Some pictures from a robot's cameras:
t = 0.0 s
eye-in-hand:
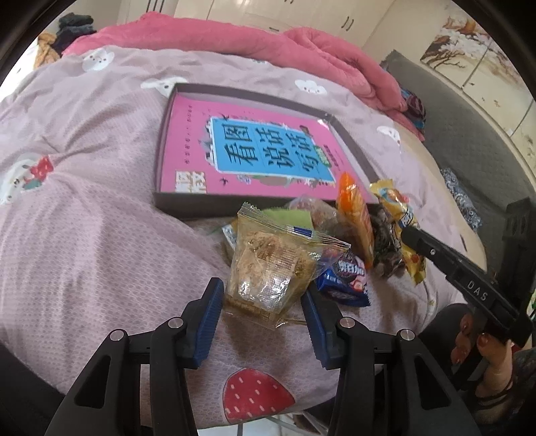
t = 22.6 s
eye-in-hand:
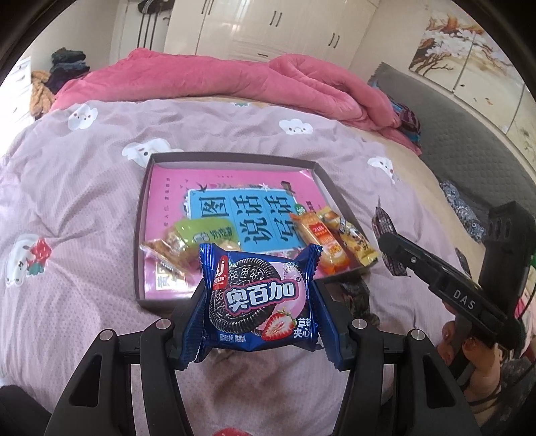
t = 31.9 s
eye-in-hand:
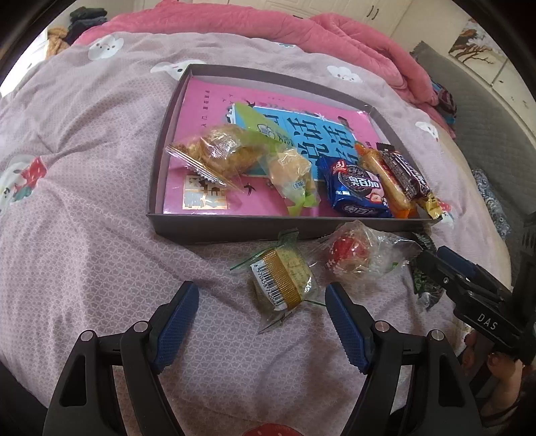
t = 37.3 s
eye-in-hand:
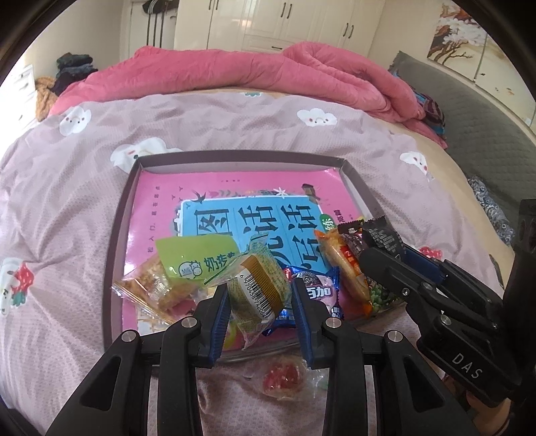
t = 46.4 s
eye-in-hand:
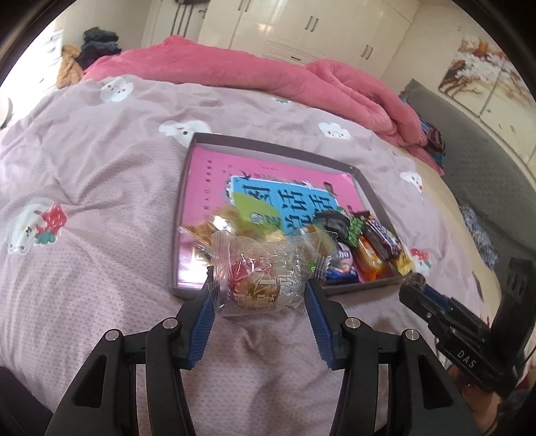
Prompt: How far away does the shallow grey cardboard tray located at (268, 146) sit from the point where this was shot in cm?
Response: 30.6

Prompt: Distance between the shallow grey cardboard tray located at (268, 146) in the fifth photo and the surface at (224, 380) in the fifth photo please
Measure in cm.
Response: 30.6

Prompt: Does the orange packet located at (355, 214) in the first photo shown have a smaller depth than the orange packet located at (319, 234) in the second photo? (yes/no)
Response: Yes.

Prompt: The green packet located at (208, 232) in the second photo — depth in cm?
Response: 21.5

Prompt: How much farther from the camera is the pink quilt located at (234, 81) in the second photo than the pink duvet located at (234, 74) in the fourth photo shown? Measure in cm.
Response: 7.6

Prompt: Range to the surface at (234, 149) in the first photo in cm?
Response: 23.6

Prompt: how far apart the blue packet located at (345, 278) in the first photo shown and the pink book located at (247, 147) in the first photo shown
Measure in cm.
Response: 18.9

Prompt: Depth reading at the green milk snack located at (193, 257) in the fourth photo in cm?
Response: 14.3

